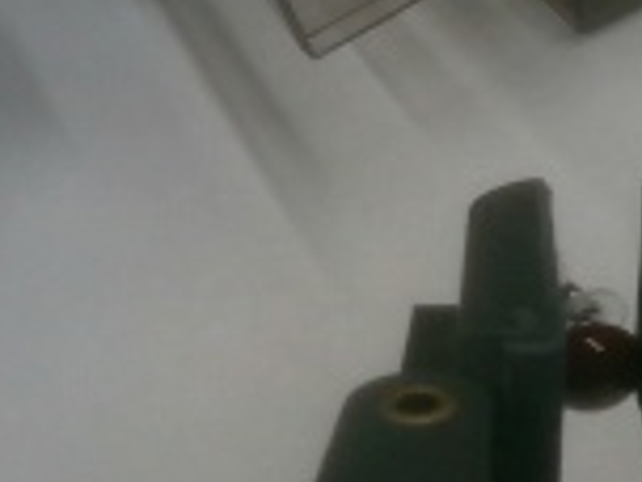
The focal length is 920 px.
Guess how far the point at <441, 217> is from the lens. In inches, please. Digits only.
8.2

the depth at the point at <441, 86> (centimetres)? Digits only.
23.2

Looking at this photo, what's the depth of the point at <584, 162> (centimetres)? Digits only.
20.6

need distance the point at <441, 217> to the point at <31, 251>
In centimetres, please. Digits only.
9.8

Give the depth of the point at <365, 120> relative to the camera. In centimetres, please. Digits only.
23.2

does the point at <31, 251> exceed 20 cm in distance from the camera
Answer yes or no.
yes

